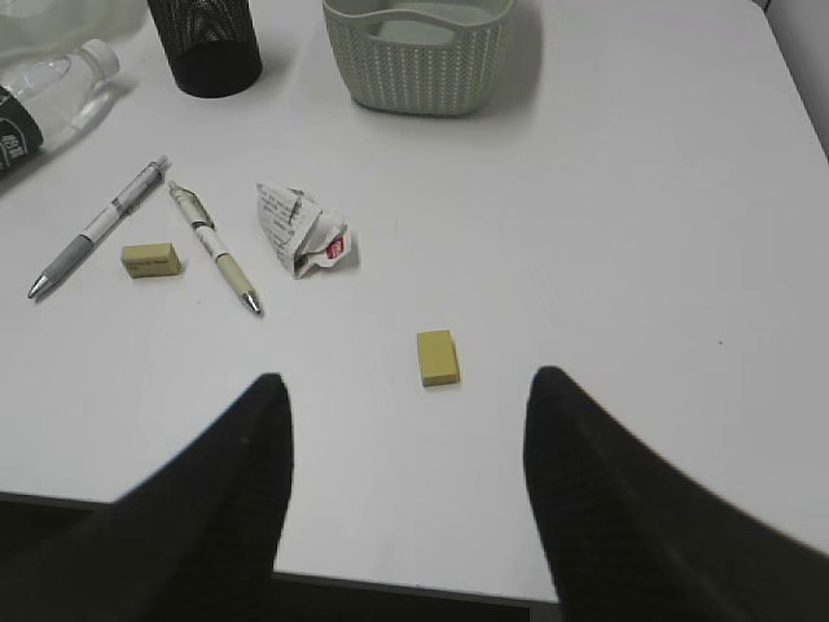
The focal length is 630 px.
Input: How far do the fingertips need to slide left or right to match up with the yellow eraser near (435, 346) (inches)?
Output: Looks like 0.7 in right.
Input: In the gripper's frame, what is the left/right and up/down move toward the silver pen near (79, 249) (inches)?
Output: The gripper should go 8.7 in left and 3.4 in down.
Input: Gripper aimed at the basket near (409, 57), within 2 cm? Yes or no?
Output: no
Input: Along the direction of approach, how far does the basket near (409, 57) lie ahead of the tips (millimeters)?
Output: About 407 mm, forward only.
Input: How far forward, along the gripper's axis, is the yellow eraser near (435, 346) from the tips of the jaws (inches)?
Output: Close to 9.1 in.
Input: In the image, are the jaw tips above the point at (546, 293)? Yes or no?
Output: No.
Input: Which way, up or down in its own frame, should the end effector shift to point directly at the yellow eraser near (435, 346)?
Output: The gripper should go down.
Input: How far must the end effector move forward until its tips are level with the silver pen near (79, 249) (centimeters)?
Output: Approximately 31.8 cm.
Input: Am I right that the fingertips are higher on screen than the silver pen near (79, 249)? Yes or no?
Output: No.
